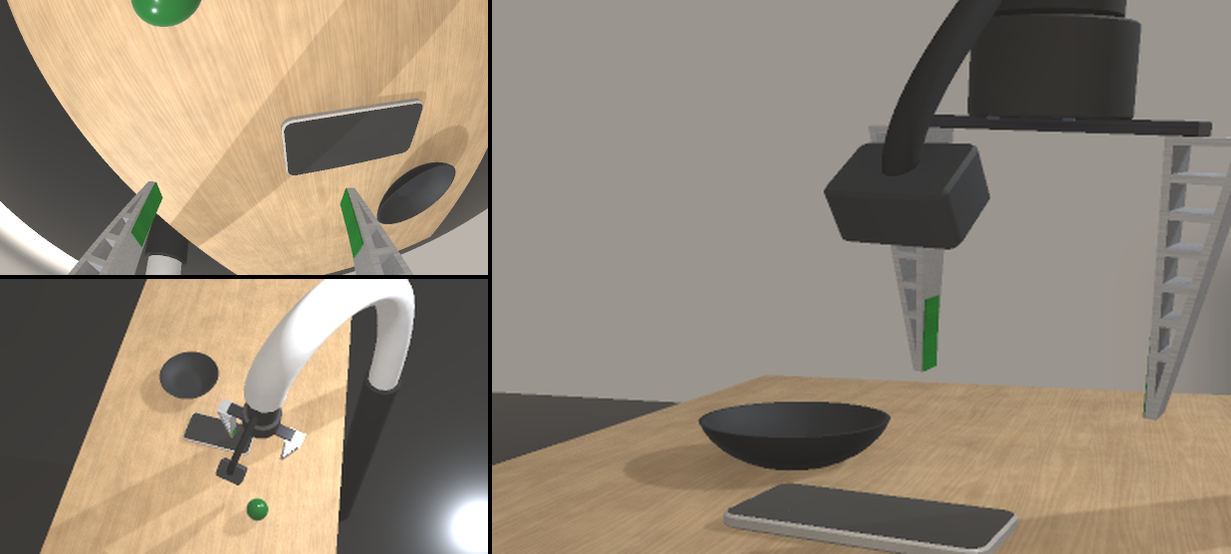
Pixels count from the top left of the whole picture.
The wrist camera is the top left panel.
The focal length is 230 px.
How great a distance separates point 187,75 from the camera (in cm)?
17.8

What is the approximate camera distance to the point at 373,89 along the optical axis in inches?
7.31

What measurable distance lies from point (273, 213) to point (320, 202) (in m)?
0.07

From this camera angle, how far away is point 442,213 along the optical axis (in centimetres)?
39.5

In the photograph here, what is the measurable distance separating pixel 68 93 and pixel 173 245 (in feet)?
1.10

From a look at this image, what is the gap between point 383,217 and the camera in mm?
301

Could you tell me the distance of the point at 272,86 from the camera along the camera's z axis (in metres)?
0.18

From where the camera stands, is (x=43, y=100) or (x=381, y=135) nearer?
(x=381, y=135)

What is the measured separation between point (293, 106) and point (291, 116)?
0.01m

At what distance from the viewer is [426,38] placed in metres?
0.15

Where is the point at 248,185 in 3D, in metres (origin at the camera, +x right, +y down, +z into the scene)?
(0.005, 0.058, 0.269)

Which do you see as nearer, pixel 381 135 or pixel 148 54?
pixel 148 54

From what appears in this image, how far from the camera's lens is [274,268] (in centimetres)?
49.0

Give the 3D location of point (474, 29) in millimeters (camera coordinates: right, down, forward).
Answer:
(243, -116, 129)

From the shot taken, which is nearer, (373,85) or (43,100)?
(373,85)

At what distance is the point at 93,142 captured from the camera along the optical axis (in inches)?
8.74

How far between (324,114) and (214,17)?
0.13 meters
